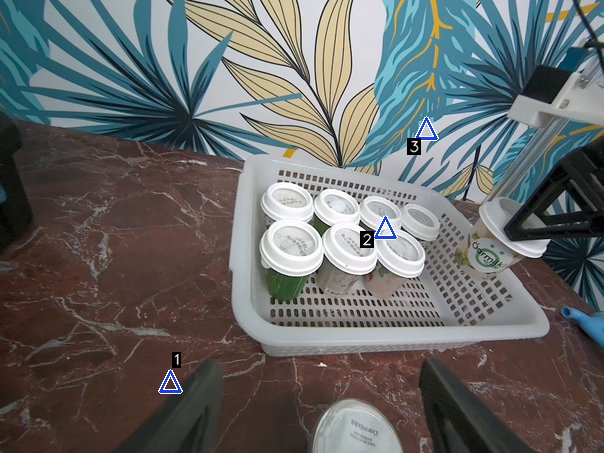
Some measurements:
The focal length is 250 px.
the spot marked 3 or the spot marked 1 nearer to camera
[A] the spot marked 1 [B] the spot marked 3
[A]
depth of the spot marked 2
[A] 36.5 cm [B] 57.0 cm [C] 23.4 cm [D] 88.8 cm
[A]
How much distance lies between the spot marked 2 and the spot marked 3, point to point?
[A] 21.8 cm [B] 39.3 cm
[B]
